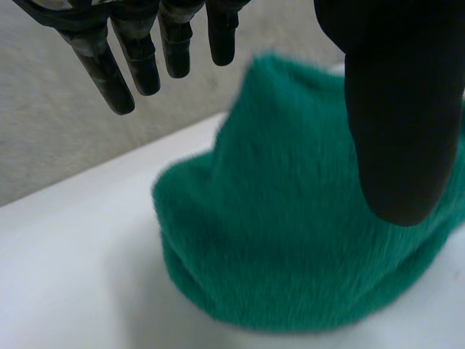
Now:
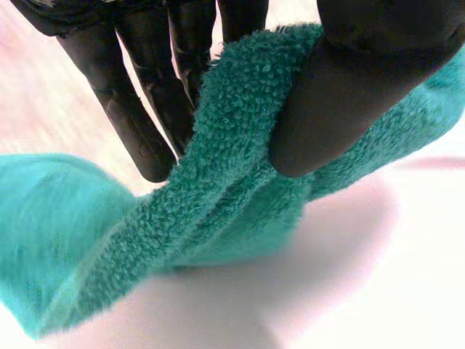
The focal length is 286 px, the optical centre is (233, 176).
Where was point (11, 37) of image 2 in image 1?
out of view
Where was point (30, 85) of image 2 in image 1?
out of view
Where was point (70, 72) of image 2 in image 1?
out of view
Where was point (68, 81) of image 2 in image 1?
out of view
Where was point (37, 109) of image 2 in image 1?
out of view
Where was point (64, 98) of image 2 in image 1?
out of view
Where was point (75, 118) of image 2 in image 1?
out of view
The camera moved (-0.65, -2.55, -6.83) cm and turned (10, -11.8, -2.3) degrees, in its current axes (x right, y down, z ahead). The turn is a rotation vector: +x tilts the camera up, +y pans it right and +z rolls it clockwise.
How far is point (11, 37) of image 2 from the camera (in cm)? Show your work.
Same point in image 1: out of view, so can't triangulate
Estimated depth ~ 53.1 cm
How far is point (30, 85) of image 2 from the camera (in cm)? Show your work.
Same point in image 1: out of view, so can't triangulate
Estimated depth ~ 54.9 cm
